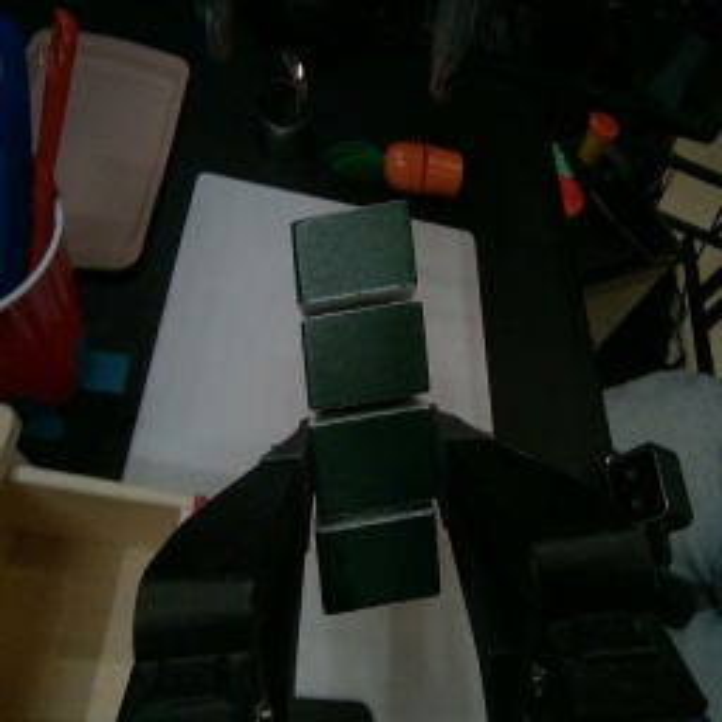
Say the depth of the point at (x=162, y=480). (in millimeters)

291 mm.

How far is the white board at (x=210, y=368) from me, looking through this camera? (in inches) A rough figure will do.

13 in.

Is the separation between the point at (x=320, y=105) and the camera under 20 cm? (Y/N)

N.

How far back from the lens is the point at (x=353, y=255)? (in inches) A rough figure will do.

5 in.

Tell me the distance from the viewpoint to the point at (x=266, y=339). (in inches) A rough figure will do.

13 in.

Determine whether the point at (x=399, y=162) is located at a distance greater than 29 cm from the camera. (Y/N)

Y.

